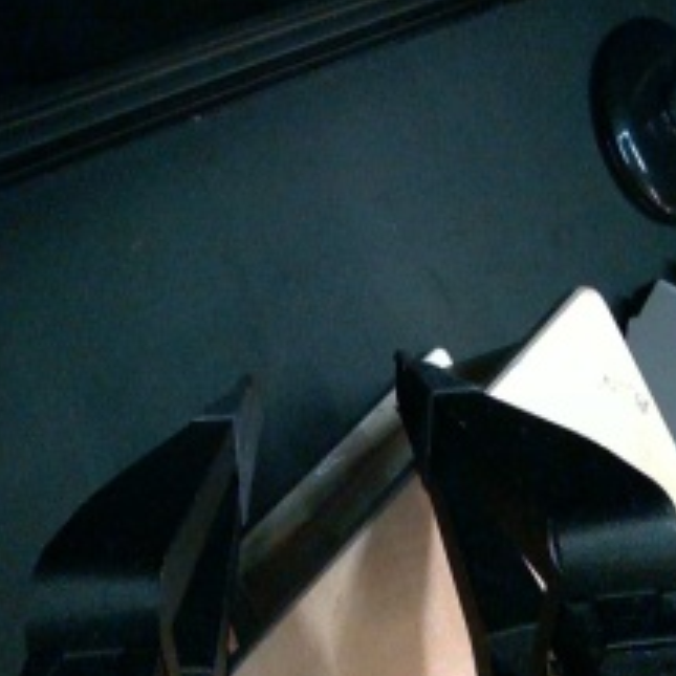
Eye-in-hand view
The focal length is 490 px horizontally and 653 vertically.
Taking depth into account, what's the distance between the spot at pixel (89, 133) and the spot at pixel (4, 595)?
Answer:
15.0 cm
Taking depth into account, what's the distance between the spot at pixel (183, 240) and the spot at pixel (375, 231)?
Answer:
9.8 cm
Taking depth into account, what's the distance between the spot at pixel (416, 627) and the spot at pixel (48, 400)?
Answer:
16.3 cm
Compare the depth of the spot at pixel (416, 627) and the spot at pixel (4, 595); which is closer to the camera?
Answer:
the spot at pixel (416, 627)
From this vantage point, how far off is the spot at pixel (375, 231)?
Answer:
25.9 cm
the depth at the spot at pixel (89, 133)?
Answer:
21.4 cm
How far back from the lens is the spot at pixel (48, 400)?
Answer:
20.0 cm
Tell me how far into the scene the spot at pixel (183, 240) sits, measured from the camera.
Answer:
22.5 cm
